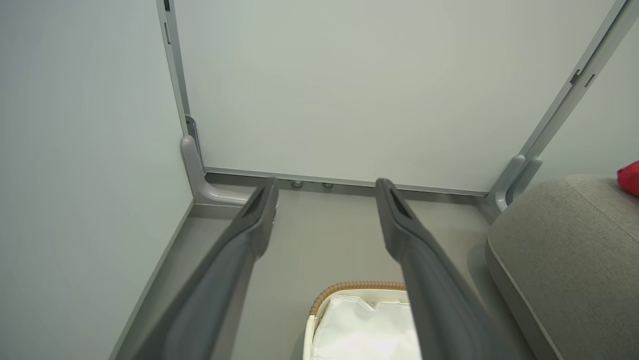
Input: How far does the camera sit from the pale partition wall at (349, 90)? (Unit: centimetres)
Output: about 58.4 centimetres
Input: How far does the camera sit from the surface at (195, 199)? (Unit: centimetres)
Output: about 58.4 centimetres
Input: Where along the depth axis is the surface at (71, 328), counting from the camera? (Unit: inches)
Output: about 10.1 inches
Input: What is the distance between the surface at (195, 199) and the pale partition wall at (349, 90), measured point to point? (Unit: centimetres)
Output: about 45.8 centimetres
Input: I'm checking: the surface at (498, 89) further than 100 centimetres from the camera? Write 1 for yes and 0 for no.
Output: 0
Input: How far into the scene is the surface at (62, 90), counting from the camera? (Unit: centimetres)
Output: about 22.6 centimetres
